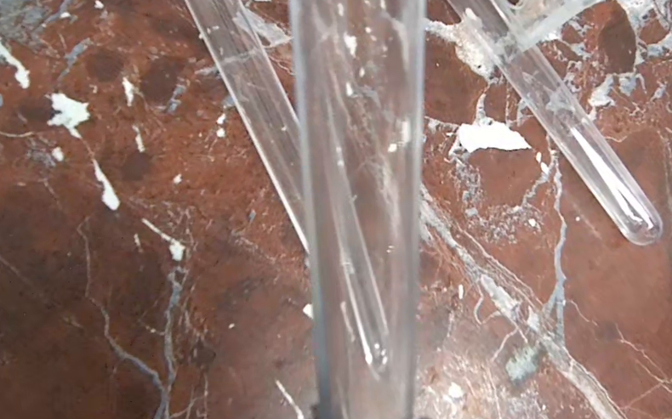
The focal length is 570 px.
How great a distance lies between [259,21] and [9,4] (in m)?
0.070

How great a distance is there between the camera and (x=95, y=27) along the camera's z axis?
166mm

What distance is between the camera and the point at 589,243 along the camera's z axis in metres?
0.202

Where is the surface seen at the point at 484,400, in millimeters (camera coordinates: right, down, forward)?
(47, 54, 185)

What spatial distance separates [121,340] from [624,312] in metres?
0.164

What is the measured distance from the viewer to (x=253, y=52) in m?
0.177

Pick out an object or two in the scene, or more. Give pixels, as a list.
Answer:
- clear test tube (357, 151)

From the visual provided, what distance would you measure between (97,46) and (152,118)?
2.5 cm

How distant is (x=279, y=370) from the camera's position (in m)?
0.170

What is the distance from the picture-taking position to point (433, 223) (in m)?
0.186

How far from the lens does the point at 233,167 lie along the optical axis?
0.565 feet

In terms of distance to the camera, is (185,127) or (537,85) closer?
(185,127)

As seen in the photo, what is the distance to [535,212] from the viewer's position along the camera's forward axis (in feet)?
0.649

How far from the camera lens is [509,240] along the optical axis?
0.635 feet

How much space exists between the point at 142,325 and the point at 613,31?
0.197 meters

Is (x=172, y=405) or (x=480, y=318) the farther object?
(x=480, y=318)

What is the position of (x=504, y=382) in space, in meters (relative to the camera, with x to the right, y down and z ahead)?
(0.054, 0.050, 0.187)

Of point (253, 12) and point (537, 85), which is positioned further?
point (537, 85)
